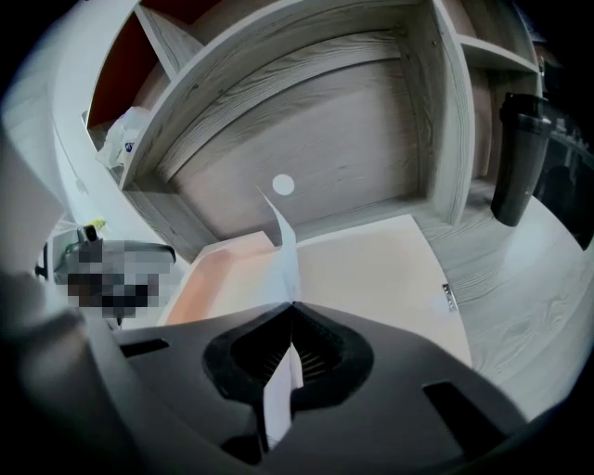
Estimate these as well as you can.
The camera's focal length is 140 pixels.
Work out how far the surface at x=167, y=235 is from the camera's viewpoint.
A) 0.478 m
B) 0.763 m
C) 0.299 m
C)
Distance of the surface at x=350, y=245 from the lens?
A) 0.243 m
B) 1.005 m
C) 0.390 m
D) 0.626 m
A)
0.12 m: is the surface at x=204, y=140 farther than that from the camera?
A) Yes
B) No
A)
What is the true 3D distance from the surface at x=372, y=244 to the surface at x=406, y=221?
A) 0.172 m
B) 0.081 m
B)
What's the distance from my viewpoint to the surface at x=380, y=290?
A) 0.168 m
B) 0.353 m
C) 1.556 m
D) 0.741 m
A)
Estimate, in the real 3D scene, the distance from the surface at x=380, y=290 to the surface at x=350, y=245.
A) 0.044 m
B) 0.454 m
C) 0.096 m
D) 0.209 m
C)
Is the surface at x=267, y=211 or the surface at x=406, y=221 the nearer one?
A) the surface at x=406, y=221
B) the surface at x=267, y=211
A)
